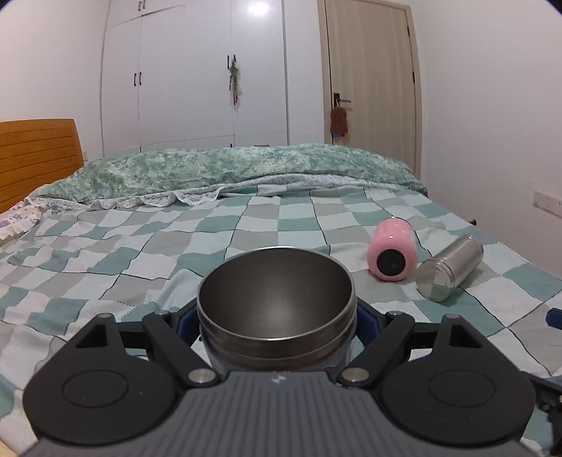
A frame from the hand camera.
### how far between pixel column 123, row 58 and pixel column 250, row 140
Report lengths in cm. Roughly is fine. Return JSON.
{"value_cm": 156}

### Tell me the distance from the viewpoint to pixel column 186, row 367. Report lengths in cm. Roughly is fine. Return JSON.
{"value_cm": 6}

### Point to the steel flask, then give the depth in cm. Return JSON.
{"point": [450, 267], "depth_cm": 31}

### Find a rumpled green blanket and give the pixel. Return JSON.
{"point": [228, 169]}

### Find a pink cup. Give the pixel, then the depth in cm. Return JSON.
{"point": [392, 253], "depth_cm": 38}

